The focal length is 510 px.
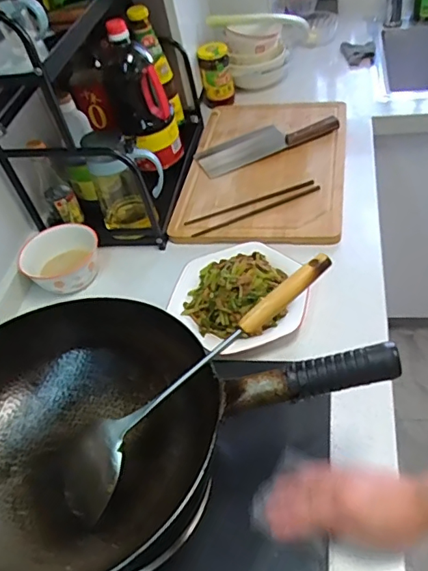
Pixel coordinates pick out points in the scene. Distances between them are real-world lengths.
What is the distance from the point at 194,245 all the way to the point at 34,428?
40.0cm

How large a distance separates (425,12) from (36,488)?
4.457ft

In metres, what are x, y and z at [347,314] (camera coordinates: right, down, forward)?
(0.195, 0.043, 0.734)

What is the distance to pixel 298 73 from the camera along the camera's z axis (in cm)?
134.7

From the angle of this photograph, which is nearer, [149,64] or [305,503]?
[305,503]

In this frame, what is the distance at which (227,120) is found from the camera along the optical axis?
1104 millimetres

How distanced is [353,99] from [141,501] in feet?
3.17

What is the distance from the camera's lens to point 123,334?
0.61m

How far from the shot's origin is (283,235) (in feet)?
2.73

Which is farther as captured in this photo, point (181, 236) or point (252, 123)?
point (252, 123)

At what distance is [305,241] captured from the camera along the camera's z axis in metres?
0.82

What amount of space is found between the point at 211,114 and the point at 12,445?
797mm

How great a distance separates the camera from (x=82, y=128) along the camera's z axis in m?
0.89

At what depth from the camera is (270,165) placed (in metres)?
0.98

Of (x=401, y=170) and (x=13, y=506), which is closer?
(x=13, y=506)

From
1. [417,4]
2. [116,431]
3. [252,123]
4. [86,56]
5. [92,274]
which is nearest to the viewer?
[116,431]

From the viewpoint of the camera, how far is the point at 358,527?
0.49 meters

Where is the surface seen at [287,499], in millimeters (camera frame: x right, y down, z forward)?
(80, 231, 544)

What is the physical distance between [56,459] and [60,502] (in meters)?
0.05

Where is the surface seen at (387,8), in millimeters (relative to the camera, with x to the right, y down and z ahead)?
(439, -698, 1272)

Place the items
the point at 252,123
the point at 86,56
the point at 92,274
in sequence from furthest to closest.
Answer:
the point at 252,123 > the point at 86,56 > the point at 92,274

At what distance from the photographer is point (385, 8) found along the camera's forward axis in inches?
50.43

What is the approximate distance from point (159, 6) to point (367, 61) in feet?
1.74
